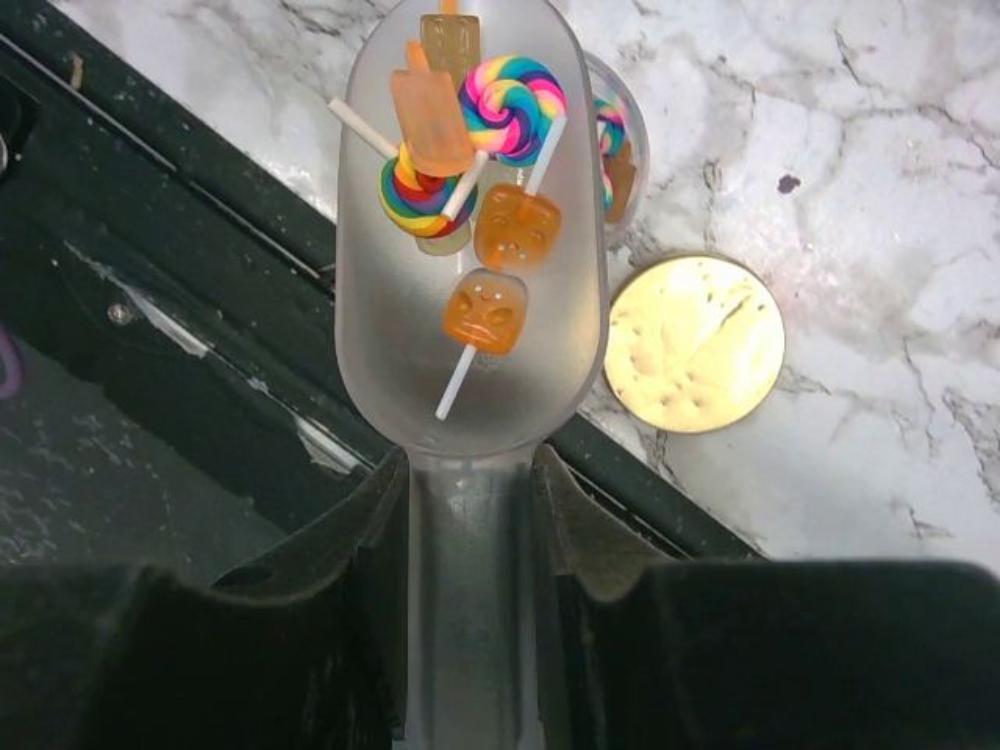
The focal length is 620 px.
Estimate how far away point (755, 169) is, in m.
0.268
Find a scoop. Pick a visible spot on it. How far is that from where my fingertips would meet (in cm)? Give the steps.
Where the fingertips would meet: pixel (480, 460), depth: about 14.9 cm
Scoop: pixel (474, 686), depth: about 11.5 cm
Forward = object depth - fingertip depth = 11.5 - 14.9 = -3.4 cm
Right of the fingertips: about 0.0 cm
Down from the fingertips: about 3.8 cm
Total distance = sqrt(forward^2 + right^2 + down^2) = sqrt((-3.4)^2 + 0.0^2 + 3.8^2) = 5.1 cm
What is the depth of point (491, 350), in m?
0.123
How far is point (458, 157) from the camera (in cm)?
13.4
